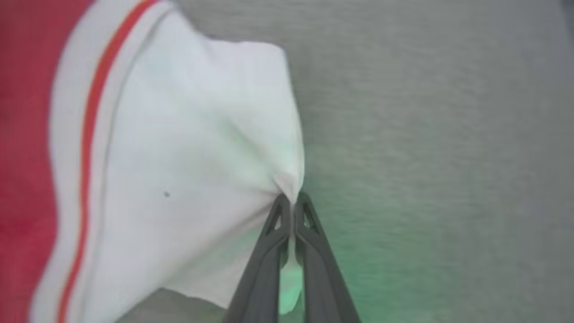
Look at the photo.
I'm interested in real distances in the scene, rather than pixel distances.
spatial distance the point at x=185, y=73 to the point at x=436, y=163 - 15.5 cm
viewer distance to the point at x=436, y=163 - 13.8 cm
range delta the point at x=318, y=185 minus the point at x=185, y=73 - 2.2 cm
